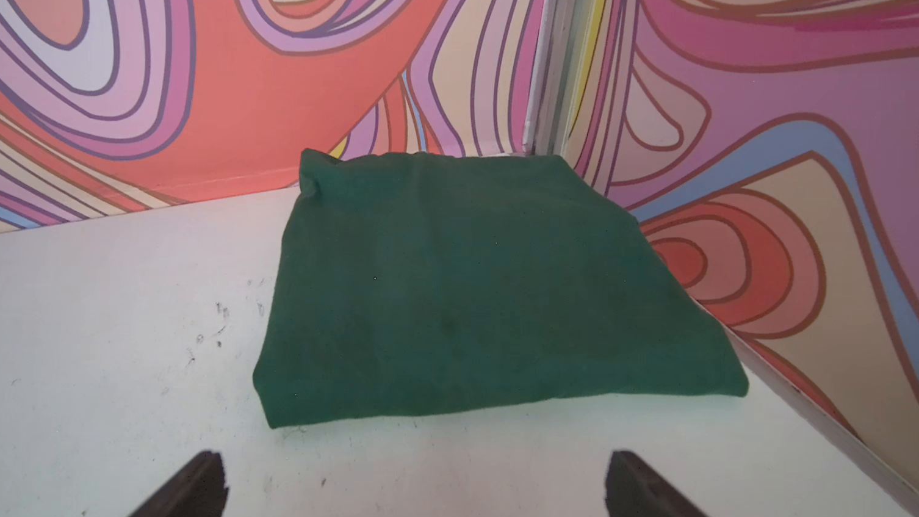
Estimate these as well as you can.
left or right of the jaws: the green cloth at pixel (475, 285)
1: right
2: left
1
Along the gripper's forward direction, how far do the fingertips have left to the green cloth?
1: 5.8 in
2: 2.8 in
1
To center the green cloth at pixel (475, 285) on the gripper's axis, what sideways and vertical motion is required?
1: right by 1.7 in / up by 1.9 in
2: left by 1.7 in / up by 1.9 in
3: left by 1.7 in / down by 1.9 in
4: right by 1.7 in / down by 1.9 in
4
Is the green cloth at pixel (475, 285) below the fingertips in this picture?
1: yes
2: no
2
